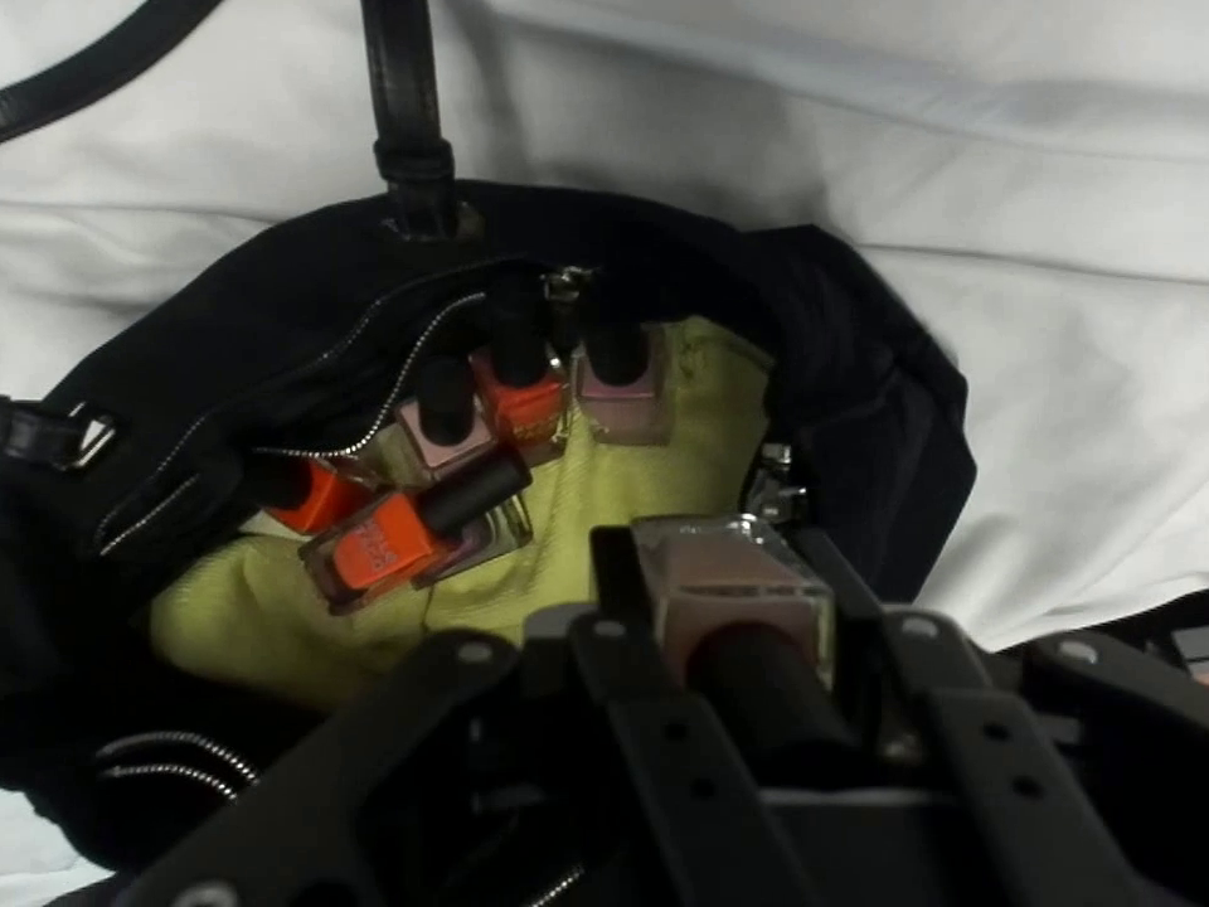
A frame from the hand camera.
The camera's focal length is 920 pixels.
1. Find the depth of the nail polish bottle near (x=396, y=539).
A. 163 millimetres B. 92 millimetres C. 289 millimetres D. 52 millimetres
C
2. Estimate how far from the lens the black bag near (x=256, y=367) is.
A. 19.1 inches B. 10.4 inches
B
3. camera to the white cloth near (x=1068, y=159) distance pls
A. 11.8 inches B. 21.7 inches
A
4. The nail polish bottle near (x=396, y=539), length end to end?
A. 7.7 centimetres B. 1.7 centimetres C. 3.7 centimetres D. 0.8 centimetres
A
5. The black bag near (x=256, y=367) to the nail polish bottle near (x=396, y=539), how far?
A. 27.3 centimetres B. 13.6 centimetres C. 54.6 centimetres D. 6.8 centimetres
D
